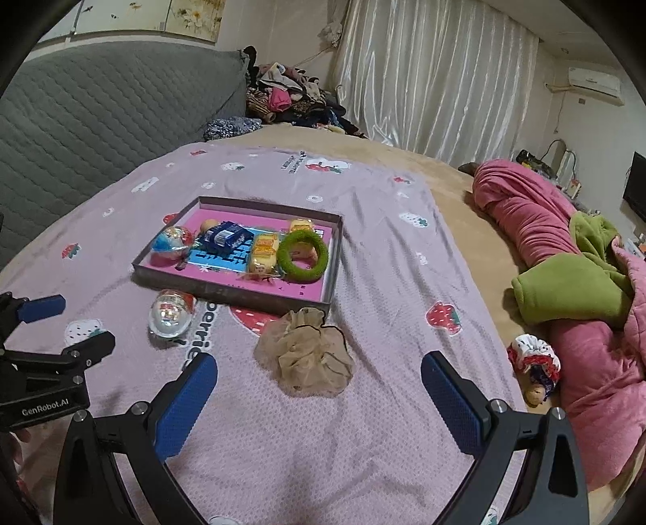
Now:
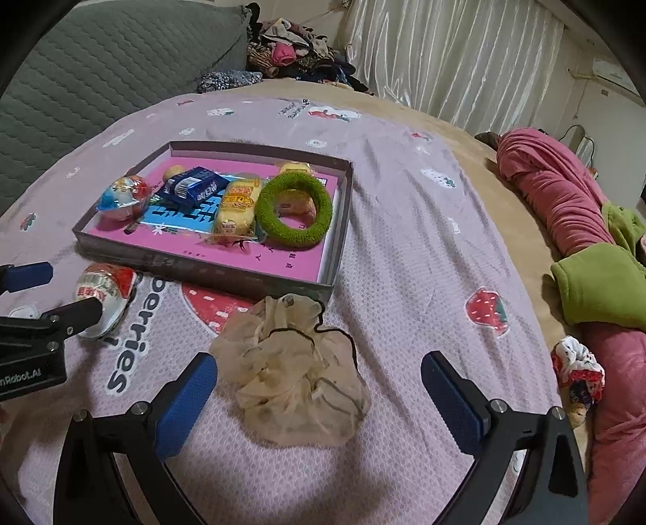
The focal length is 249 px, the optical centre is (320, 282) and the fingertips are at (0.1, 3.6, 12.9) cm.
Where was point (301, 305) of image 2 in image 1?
[312, 312]
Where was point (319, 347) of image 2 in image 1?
[323, 336]
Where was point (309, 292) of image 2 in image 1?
[316, 307]
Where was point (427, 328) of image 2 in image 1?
[394, 329]
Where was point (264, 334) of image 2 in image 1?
[291, 329]
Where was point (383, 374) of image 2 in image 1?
[363, 354]
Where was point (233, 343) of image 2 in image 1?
[270, 336]
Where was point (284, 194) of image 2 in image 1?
[295, 245]
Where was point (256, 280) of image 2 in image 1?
[280, 302]
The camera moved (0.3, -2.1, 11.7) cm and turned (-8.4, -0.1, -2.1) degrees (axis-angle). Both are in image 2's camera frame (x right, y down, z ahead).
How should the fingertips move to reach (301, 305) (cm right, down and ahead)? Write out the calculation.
Same point in image 1: (312, 312)
Lens distortion: small
Without the rotation = (312, 312) rotated by (8.4, 0.1, 2.1) degrees = (312, 275)
Parallax in y = 275 − 305 = -30 px
Pixels from centre = 275 − 282 = -7 px
Depth = (focal length × move down − pixels from centre × move ahead) ÷ parallax = (249 × (-2.1) − (-7) × 11.7) ÷ (-30) = (-522.9 − (-81.9)) ÷ (-30) = -441 ÷ (-30) = 14.7 cm
Right of the camera = (x − centre x) × depth ÷ focal length = (301 − 320) × 14.7 ÷ 249 = -1.1 cm
Down from the camera = (y − centre y) × depth ÷ focal length = (305 − 282) × 14.7 ÷ 249 = 1.4 cm
From the fingertips = (right, down, depth) − fingertips = (-1.1, 1.4, 14.7) − (0.1, 3.6, 12.9) = (-1.2, -2.2, 1.8) cm
If I closed now, would that point be between the fingertips? no
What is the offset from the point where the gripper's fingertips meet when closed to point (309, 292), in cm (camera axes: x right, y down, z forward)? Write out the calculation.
Same point in image 1: (316, 307)
Lens distortion: small
Without the rotation = (316, 307) rotated by (8.4, 0.1, 2.1) degrees = (316, 270)
Parallax in y = 270 − 292 = -22 px
Pixels from centre = 270 − 282 = -12 px
Depth = (focal length × move down − pixels from centre × move ahead) ÷ parallax = (249 × (-2.1) − (-12) × 11.7) ÷ (-22) = (-522.9 − (-140.4)) ÷ (-22) = -382.5 ÷ (-22) = 17.4 cm
Right of the camera = (x − centre x) × depth ÷ focal length = (309 − 320) × 17.4 ÷ 249 = -0.8 cm
Down from the camera = (y − centre y) × depth ÷ focal length = (292 − 282) × 17.4 ÷ 249 = 0.7 cm
From the fingertips = (right, down, depth) − fingertips = (-0.8, 0.7, 17.4) − (0.1, 3.6, 12.9) = (-0.9, -2.9, 4.5) cm
If I closed now, would that point be between the fingertips? no
